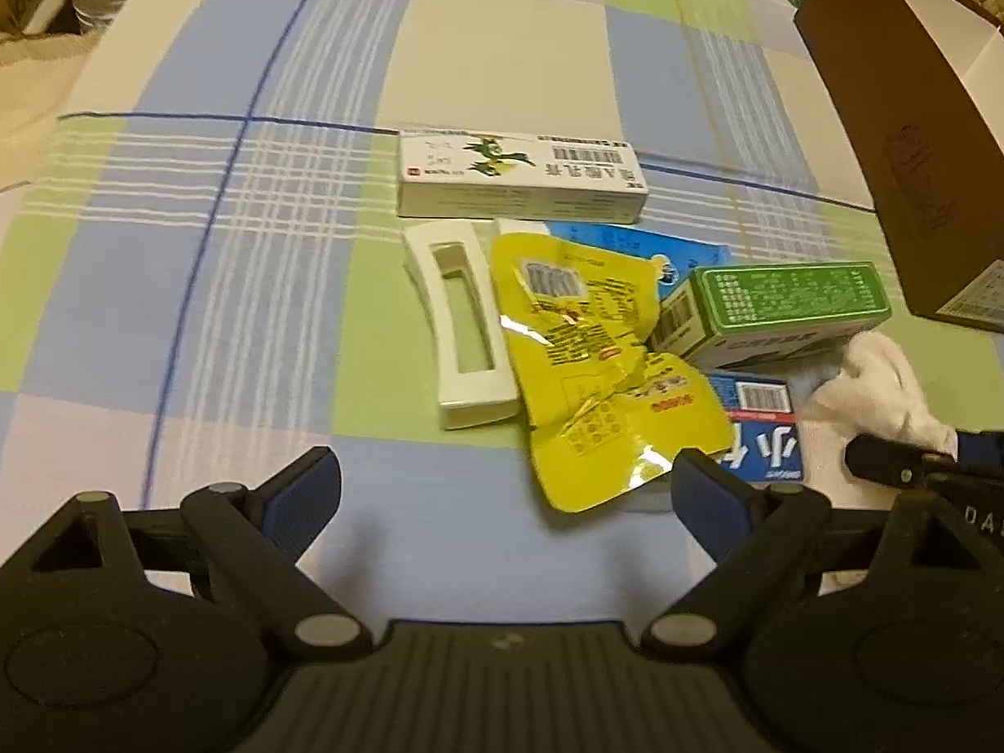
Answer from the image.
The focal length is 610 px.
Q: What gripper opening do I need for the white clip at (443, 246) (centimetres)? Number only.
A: 2.5
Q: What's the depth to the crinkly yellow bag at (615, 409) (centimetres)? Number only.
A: 20.4
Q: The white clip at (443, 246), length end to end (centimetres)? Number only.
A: 8.4
